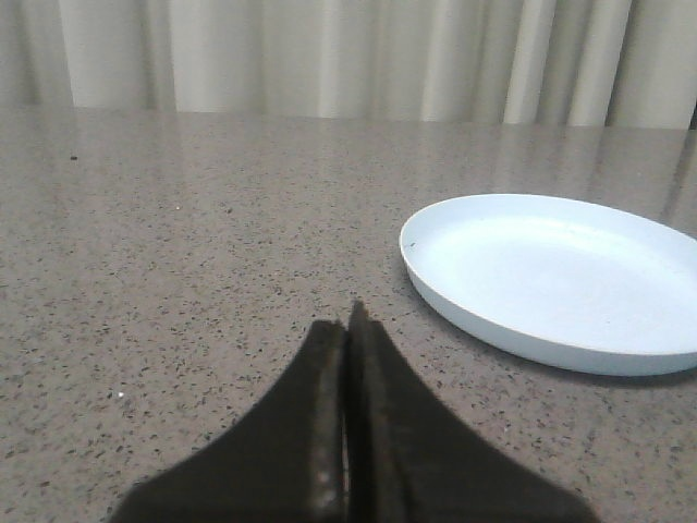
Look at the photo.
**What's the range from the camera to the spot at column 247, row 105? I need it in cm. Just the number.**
69.5

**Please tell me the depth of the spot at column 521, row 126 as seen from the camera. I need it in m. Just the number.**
0.685

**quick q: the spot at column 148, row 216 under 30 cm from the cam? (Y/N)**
N

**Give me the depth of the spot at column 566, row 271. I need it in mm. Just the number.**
327

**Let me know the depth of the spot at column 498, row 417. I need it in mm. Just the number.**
213

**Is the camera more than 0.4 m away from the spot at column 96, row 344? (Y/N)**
N

